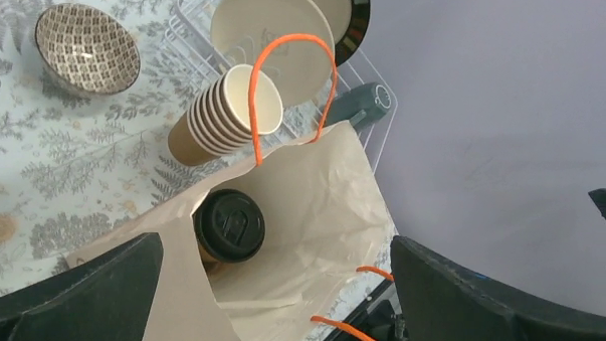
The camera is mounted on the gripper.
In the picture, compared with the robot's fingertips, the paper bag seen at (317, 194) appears higher.
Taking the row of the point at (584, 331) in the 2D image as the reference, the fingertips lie above it.
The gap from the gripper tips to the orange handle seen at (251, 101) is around 0.139 m.
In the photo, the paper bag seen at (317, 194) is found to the right of the gripper.
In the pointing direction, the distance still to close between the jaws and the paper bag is 0.198 m.
